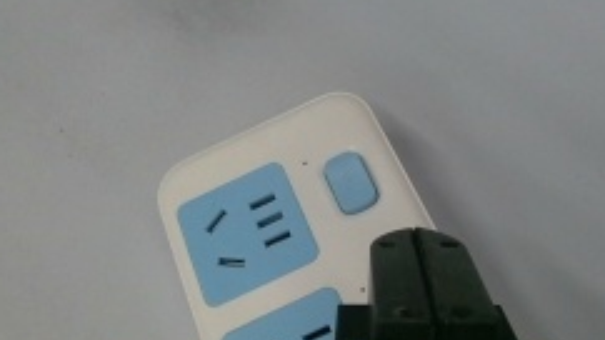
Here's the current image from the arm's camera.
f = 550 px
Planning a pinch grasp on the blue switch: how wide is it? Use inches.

It's about 0.5 inches across.

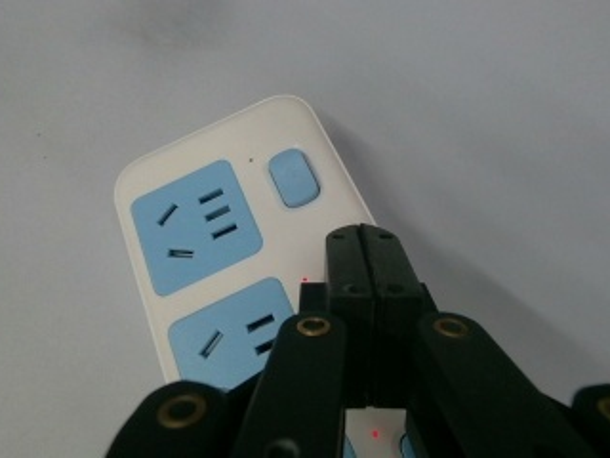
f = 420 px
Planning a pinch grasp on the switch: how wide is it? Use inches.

It's about 0.4 inches across.

